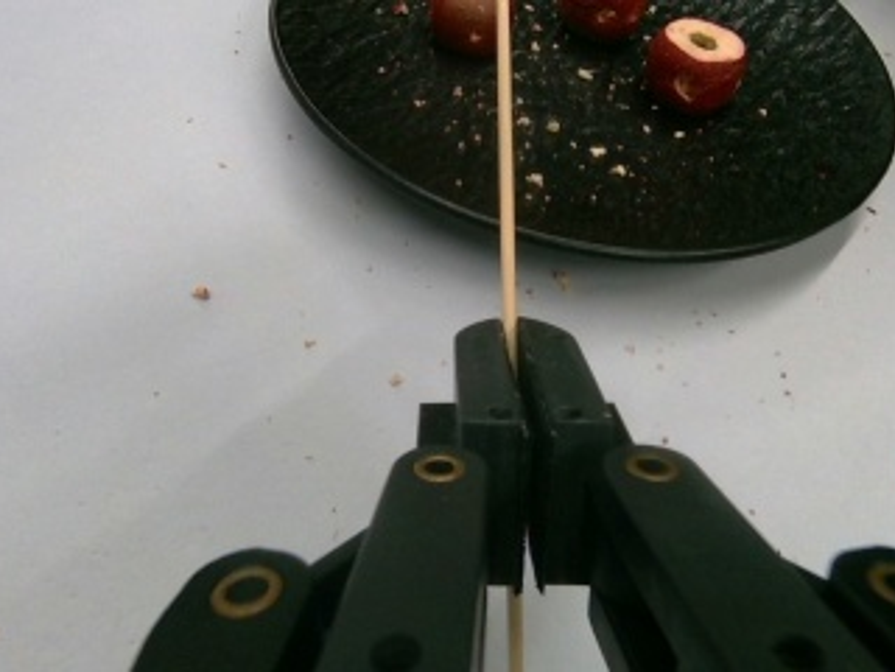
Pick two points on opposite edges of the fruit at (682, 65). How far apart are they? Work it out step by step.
True size ≈ 3.0 cm
Edge pixels: (647, 65), (745, 65)
Size in pixels = 745 - 647 = 98 px
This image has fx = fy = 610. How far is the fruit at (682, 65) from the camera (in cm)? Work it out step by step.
Distance from the camera = focal length · true size / size in pixels = 610 · 3.0 / 98 = 18.7 cm
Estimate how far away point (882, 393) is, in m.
0.16
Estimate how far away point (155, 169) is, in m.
0.18
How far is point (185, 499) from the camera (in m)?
0.13
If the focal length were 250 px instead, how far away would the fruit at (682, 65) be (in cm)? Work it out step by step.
Distance from the camera = focal length · true size / size in pixels = 250 · 3.0 / 98 = 7.7 cm
